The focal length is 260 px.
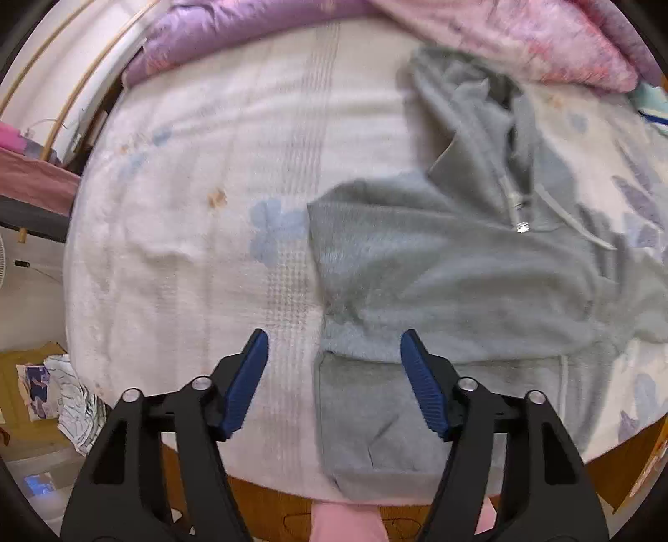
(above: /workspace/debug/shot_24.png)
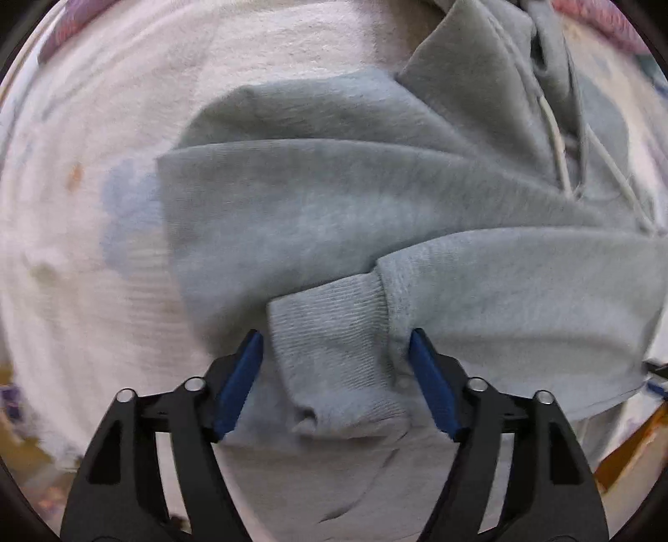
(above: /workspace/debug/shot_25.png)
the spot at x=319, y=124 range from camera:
13cm.
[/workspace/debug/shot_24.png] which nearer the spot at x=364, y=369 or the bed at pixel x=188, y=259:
The spot at x=364, y=369.
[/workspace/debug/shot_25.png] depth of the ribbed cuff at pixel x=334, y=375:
12cm.
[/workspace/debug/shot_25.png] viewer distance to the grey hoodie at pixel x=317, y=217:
13cm.
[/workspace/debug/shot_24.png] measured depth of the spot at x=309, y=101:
38cm.
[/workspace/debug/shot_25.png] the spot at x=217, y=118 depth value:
14cm.
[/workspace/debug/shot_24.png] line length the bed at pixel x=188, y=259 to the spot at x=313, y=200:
23cm.
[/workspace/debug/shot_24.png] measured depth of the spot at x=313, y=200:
36cm.
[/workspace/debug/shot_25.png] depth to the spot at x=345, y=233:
13cm.
